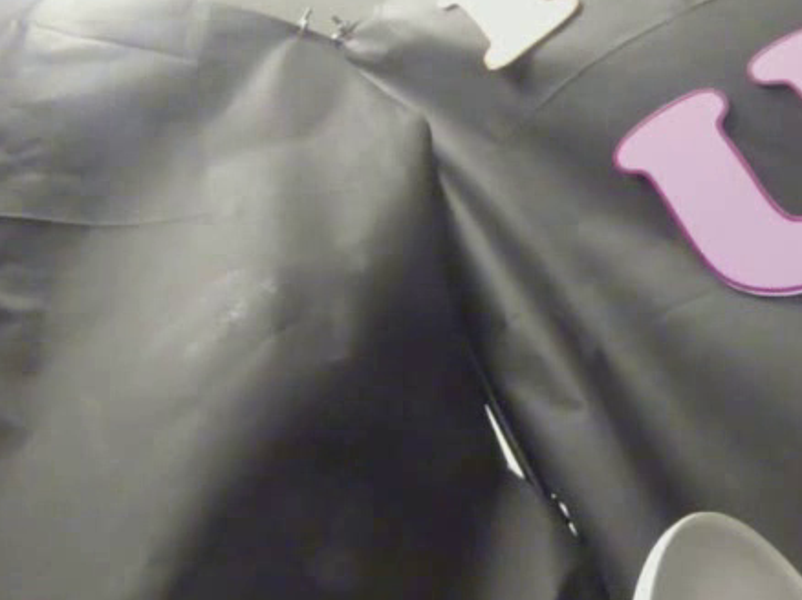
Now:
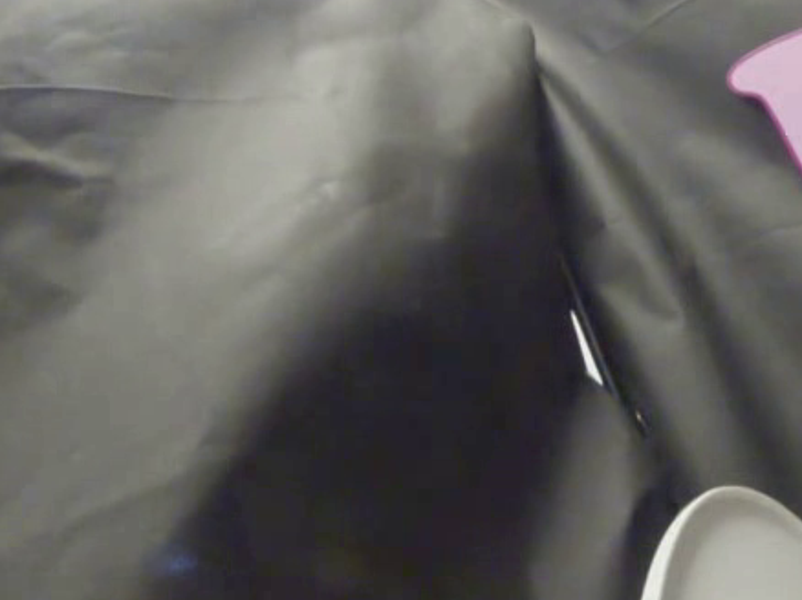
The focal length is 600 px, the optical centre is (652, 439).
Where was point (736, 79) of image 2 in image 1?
[623, 157]
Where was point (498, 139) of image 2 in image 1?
[399, 247]
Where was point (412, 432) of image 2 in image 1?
[342, 541]
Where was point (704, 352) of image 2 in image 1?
[615, 432]
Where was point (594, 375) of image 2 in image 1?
[513, 467]
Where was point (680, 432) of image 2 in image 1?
[597, 516]
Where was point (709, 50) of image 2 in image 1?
[596, 128]
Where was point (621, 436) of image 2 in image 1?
[543, 523]
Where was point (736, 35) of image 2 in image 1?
[620, 110]
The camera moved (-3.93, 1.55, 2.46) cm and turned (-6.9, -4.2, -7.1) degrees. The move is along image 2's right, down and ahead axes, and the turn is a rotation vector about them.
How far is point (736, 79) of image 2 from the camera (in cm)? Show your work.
In image 1: (623, 157)
Lens distortion: too large to triangulate
Depth by eye ≈ 57.5 cm
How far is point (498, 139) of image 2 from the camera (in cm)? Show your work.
In image 1: (399, 247)
Lens distortion: too large to triangulate
Depth by eye ≈ 52.4 cm
